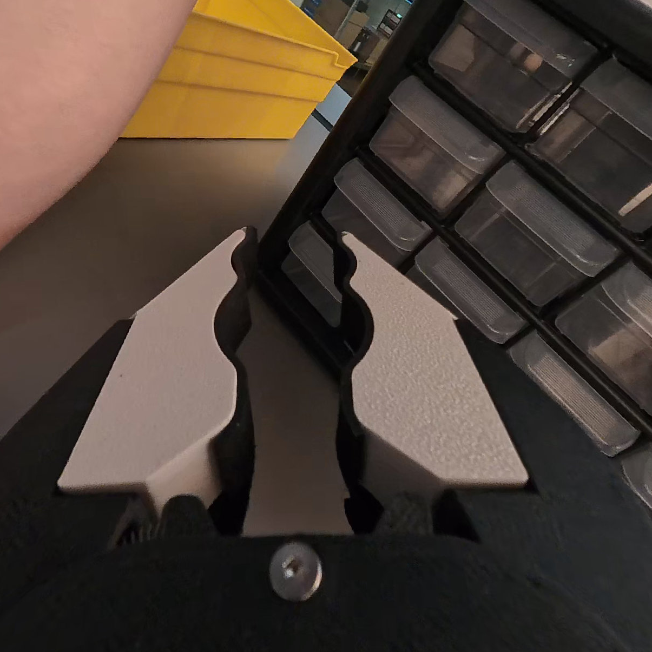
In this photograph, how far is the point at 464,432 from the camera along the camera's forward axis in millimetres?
74

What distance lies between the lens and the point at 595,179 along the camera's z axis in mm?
168

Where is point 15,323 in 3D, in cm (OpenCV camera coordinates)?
(-13.2, -0.2, 18.0)

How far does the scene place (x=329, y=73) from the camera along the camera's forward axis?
381 mm

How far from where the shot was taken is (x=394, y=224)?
0.210 metres

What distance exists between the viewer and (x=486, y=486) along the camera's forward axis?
0.224ft

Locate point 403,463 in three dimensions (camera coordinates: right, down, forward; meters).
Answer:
(0.012, 0.020, 0.070)

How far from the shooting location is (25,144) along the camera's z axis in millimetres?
140

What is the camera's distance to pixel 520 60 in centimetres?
16.3

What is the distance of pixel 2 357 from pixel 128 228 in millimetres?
105

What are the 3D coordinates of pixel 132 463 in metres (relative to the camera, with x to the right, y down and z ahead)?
(-0.029, 0.020, 0.068)

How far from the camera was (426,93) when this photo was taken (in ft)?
0.606

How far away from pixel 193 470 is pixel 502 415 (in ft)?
0.167

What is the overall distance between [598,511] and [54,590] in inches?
2.72

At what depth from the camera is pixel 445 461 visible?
0.231 ft
